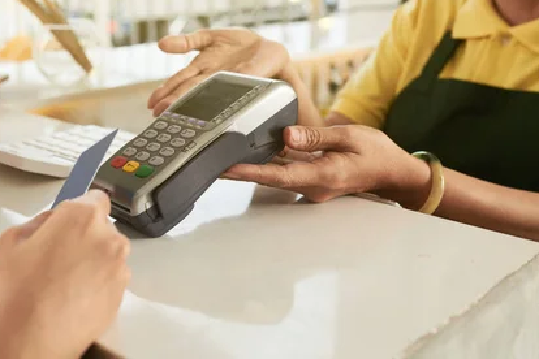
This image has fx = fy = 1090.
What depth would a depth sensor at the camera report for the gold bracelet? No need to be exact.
102 cm.
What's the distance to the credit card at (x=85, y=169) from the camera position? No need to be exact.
83 cm.
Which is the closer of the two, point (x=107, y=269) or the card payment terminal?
Point (x=107, y=269).
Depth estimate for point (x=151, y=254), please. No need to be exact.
85 cm.
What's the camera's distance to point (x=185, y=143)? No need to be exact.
89 cm.
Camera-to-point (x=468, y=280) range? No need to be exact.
80 cm.
